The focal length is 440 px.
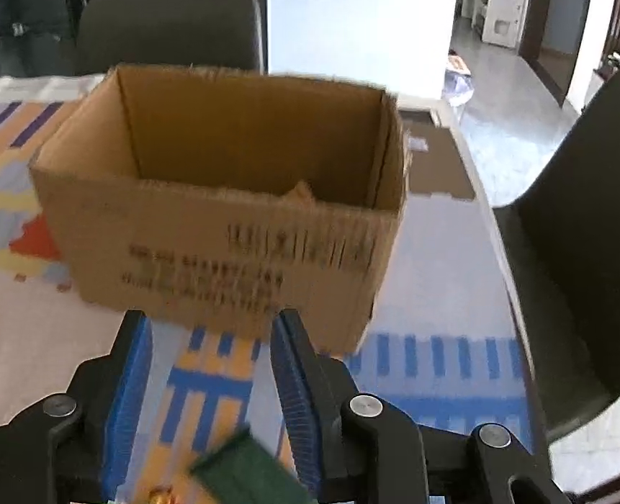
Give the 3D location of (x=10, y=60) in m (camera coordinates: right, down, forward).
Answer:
(-1.327, -0.863, 1.532)

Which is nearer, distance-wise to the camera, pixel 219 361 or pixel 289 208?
pixel 289 208

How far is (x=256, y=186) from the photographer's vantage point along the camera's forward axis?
1.334 feet

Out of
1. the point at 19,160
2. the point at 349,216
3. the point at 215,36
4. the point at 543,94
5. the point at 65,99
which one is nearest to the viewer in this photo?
the point at 349,216

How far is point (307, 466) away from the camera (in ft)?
0.26

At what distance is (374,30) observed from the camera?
1.28 m

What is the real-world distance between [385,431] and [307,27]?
55.63 inches

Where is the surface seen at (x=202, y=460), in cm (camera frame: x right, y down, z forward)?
(-6.2, 13.6, 25.9)

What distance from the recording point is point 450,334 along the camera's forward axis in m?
0.36

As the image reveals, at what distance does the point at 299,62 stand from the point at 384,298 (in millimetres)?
1192

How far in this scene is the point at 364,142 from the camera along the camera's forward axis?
0.36 metres

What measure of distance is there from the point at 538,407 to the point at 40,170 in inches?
15.82

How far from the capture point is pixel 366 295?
0.27 m

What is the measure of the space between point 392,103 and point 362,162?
0.239 ft

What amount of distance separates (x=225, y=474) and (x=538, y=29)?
3.67 metres

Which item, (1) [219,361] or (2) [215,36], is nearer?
(1) [219,361]

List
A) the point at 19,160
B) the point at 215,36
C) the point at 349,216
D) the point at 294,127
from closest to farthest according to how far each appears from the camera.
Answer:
the point at 349,216
the point at 294,127
the point at 19,160
the point at 215,36

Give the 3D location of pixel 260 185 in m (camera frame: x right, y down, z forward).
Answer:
(-0.045, -0.061, 0.404)

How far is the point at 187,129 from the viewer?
0.37 m

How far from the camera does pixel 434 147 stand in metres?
0.56

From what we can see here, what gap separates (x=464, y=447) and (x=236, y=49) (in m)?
0.77

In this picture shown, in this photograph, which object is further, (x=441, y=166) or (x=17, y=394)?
(x=441, y=166)

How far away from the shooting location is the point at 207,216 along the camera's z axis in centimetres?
24.0
